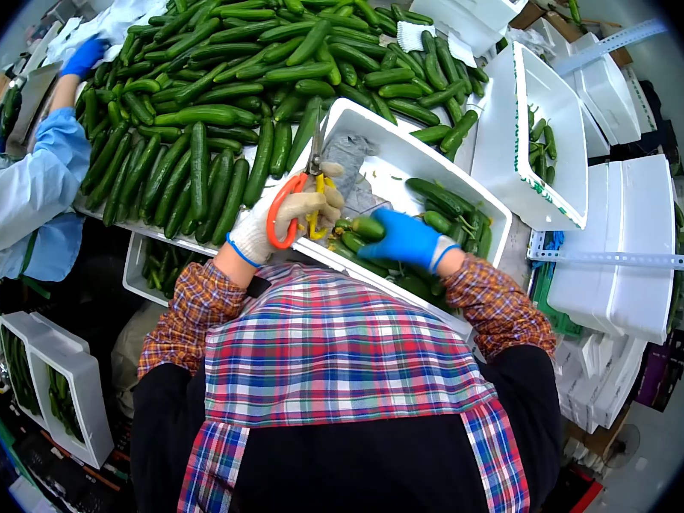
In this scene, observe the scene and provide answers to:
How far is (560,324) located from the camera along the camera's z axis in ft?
2.052

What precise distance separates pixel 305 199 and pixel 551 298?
721 mm

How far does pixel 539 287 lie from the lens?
0.594m

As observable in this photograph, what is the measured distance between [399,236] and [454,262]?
3.90 inches

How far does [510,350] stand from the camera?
27.6cm

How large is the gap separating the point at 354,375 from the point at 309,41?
559mm

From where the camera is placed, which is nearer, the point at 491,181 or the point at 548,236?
the point at 491,181

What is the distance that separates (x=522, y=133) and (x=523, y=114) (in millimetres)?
56

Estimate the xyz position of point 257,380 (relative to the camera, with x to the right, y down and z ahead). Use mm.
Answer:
(-67, 100, 187)

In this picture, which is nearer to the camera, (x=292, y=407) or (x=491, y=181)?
(x=292, y=407)

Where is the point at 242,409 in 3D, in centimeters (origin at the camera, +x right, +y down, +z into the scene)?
(-7.6, 11.7, 16.6)

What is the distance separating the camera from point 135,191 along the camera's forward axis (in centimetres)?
41.1

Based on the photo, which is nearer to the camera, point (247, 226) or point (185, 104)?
point (247, 226)

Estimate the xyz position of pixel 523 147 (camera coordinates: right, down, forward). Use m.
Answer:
(0.363, -0.216, 0.398)

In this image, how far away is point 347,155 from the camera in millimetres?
441

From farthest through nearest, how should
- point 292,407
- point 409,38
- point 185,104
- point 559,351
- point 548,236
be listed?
point 559,351 > point 548,236 > point 409,38 > point 185,104 > point 292,407

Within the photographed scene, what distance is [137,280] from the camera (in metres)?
0.845

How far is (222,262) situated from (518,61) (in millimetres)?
786

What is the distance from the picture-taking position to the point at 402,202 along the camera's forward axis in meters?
0.532

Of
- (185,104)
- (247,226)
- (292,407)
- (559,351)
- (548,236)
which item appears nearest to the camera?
(292,407)

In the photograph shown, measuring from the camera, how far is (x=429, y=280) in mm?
473

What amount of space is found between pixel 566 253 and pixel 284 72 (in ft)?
2.594

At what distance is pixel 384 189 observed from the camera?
1.722 feet
